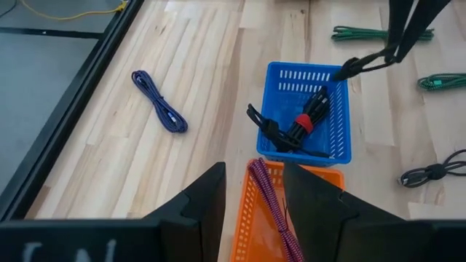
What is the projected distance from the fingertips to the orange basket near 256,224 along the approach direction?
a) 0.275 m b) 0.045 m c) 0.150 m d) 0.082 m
c)
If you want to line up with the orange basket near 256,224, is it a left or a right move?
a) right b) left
a)
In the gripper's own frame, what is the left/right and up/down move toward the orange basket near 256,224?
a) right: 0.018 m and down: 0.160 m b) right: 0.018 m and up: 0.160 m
a)
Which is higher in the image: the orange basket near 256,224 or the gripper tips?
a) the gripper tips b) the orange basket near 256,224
a)
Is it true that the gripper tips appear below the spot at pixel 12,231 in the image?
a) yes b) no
b)
